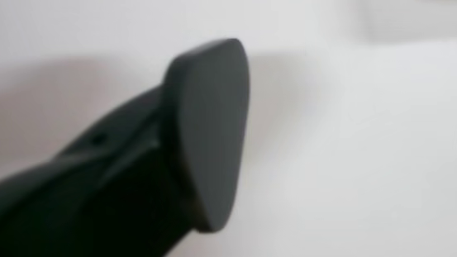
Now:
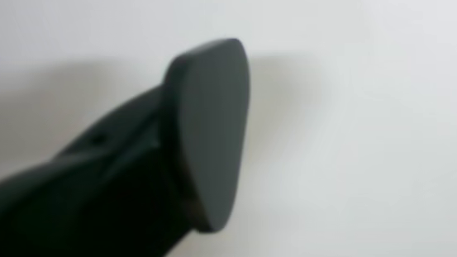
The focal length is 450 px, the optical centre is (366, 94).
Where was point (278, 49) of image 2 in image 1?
[278, 48]
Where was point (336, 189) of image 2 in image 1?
[338, 196]
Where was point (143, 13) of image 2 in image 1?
[138, 13]
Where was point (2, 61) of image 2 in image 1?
out of view
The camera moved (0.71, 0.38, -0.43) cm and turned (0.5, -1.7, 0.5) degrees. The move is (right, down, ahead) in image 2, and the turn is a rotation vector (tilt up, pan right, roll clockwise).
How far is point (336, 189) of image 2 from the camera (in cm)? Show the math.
In image 1: (338, 196)
Lens distortion: small
With the camera's turn undone = (338, 196) rotated by (-0.5, 1.7, -0.5) degrees = (352, 200)
Disparity in x = 352 - 336 = 16 px
Pixels from centre = 352 - 366 = -14 px
Depth = (focal length * move right - pixels from centre * move ahead) / disparity = (450 * 0.71 - (-14) * (-0.43)) / 16 = (319.5 - 6.02) / 16 = 313.48 / 16 = 19.6 cm
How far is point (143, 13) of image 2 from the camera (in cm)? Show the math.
In image 1: (138, 13)
Lens distortion: small
With the camera's turn undone = (138, 13) rotated by (-0.5, 1.7, -0.5) degrees = (154, 20)
Disparity in x = 154 - 143 = 11 px
Pixels from centre = 154 - 366 = -212 px
Depth = (focal length * move right - pixels from centre * move ahead) / disparity = (450 * 0.71 - (-212) * (-0.43)) / 11 = (319.5 - 91.16) / 11 = 228.34 / 11 = 20.8 cm
